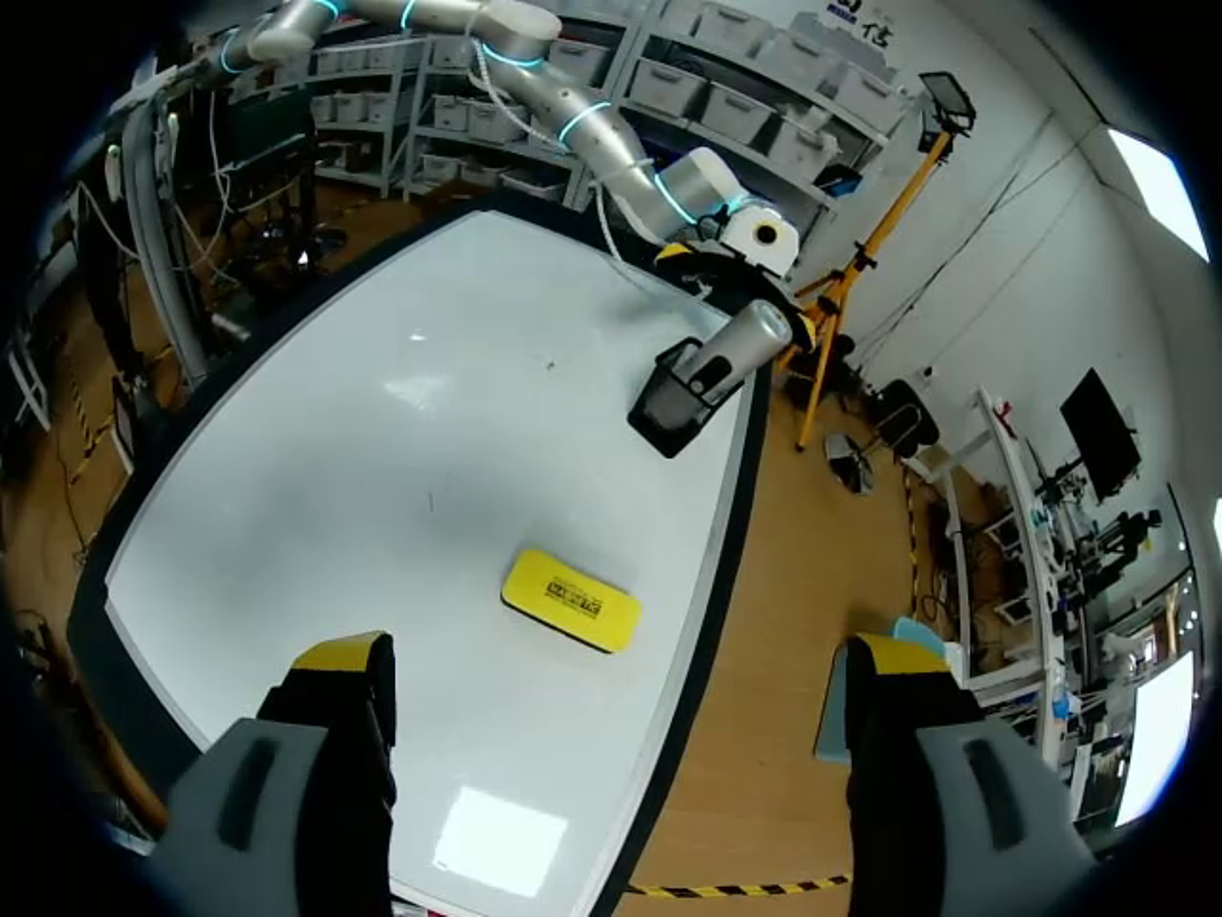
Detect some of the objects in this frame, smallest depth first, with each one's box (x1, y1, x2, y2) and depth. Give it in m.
- yellow whiteboard eraser: [502, 548, 640, 653], 0.306 m
- white workbench: [107, 212, 750, 917], 0.401 m
- gray storage bin: [769, 120, 838, 181], 1.167 m
- black office chair: [825, 380, 939, 495], 1.378 m
- gray storage bin: [502, 172, 565, 203], 1.654 m
- gray storage bin: [460, 160, 508, 187], 1.701 m
- gray storage bin: [420, 153, 462, 185], 1.739 m

